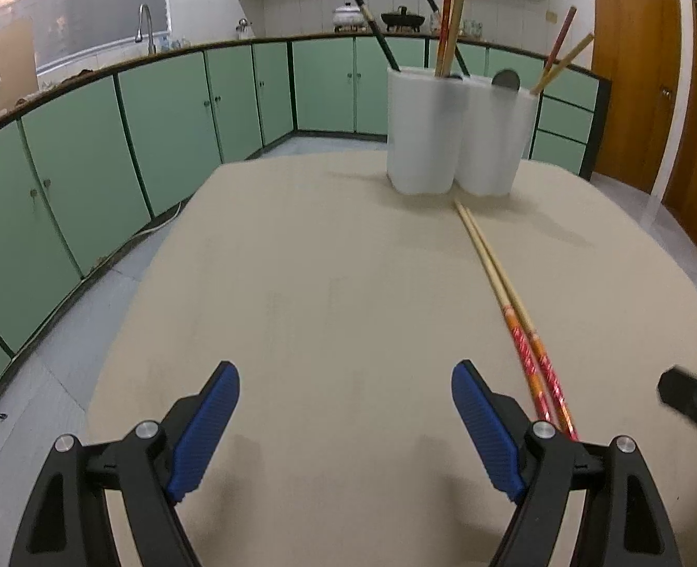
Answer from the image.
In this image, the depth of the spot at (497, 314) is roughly 0.191 m.
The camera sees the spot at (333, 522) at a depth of 0.106 m.
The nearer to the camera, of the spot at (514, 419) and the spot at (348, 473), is the spot at (514, 419).
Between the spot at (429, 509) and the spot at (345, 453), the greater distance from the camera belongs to the spot at (345, 453).
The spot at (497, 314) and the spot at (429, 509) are 0.128 m apart.
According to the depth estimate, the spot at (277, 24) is 2.069 m from the camera.
